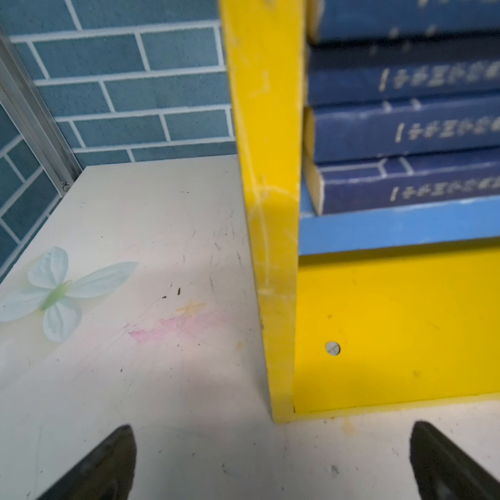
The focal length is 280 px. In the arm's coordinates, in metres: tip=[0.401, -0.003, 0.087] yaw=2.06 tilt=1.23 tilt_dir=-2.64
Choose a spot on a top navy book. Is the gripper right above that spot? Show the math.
Top navy book: at (338, 19)
Where the gripper would land: (274, 484)
Error right in the picture: about 0.015 m
Error up in the picture: about 0.024 m
Picture right, in the arm's axes = (cos(yaw), sin(yaw)) = (cos(2.06), sin(2.06)) = (-0.470, 0.883)
Picture up, in the arm's axes = (-sin(yaw), cos(yaw)) = (-0.883, -0.470)
Move = error right * picture right + error up * picture up = 0.015 * (-0.470, 0.883) + 0.024 * (-0.883, -0.470) = (-0.028, 0.002) m
New position = tip + move = (0.401, -0.003) + (-0.028, 0.002) = (0.373, -0.001) m
Distance to move = sqrt((-0.028)^2 + 0.002^2) = 0.028 m
Lined up (within 0.02 m)? 0.028 >= 0.02, so no
